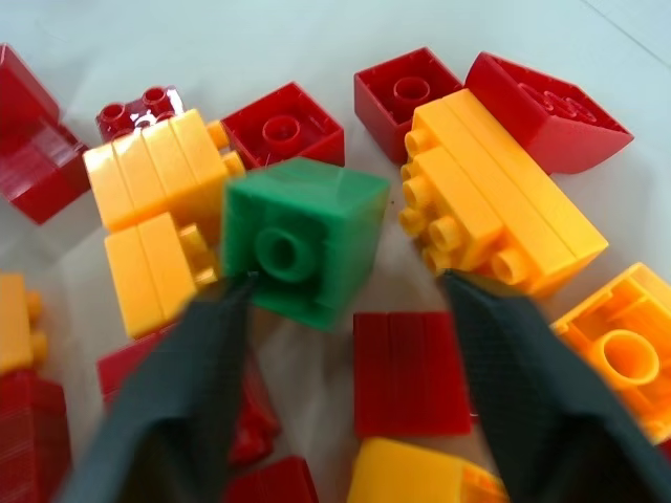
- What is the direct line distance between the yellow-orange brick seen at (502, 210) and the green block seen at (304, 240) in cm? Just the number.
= 5.2
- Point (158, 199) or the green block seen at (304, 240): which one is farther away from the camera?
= point (158, 199)
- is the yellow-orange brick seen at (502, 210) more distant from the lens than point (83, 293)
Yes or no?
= No
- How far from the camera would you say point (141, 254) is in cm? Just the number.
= 10.8
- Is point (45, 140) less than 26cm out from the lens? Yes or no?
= Yes
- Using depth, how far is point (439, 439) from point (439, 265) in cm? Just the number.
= 4.7
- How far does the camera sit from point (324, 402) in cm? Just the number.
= 11.1
